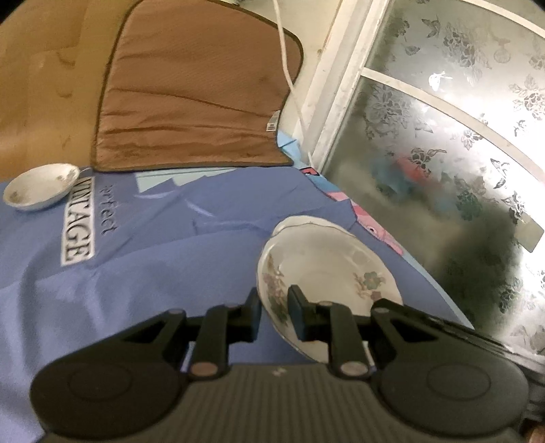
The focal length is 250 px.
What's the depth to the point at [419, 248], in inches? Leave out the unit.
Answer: 19
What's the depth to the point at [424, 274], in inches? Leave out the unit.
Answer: 13
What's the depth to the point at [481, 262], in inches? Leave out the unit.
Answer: 14
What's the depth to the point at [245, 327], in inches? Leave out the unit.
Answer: 4
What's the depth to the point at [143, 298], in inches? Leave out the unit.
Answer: 7
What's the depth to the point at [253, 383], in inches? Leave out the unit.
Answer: 2
